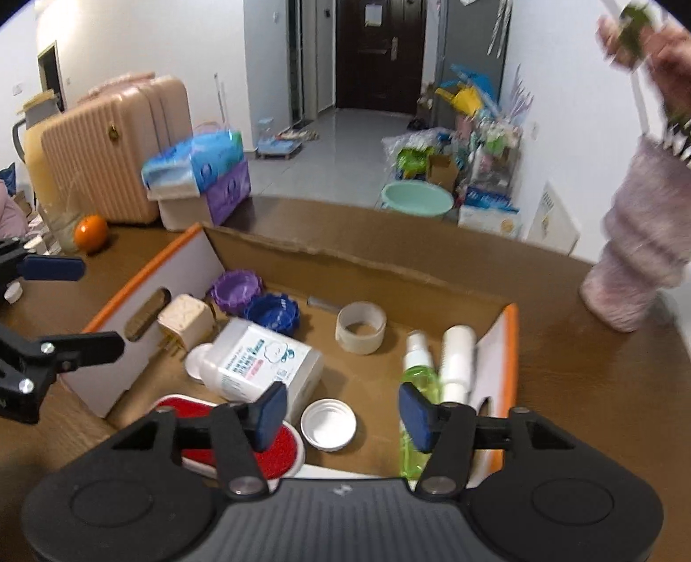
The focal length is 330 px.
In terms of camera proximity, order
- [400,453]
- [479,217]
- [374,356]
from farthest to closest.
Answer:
1. [479,217]
2. [374,356]
3. [400,453]

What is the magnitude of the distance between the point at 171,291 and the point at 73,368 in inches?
7.76

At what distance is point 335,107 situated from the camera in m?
4.301

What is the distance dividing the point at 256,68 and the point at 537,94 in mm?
2153

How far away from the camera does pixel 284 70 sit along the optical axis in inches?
108.99

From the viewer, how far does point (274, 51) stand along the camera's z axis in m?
2.464

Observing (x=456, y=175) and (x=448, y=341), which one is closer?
(x=448, y=341)

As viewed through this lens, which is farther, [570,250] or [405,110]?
[405,110]

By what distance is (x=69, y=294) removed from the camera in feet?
1.173

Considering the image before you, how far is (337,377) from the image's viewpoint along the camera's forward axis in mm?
277

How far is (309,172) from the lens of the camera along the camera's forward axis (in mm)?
2545

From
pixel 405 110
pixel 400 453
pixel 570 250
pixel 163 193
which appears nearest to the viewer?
pixel 400 453

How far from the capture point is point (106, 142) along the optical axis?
36.5 cm

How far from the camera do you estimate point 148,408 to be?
0.240 meters

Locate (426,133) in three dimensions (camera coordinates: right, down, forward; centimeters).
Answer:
(63.8, -118.6, 238.2)

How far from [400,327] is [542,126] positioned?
1.491 m

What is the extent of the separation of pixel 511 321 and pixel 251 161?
2915mm

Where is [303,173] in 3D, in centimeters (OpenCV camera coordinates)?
(-33.4, -86.3, 252.5)

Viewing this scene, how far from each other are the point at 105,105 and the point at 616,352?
29.79 inches

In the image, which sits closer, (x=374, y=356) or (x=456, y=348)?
(x=456, y=348)

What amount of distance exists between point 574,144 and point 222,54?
2516 millimetres

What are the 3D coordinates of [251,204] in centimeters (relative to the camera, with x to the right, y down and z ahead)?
(-15.3, -12.7, 51.4)

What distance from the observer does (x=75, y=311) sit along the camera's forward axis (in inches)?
13.01
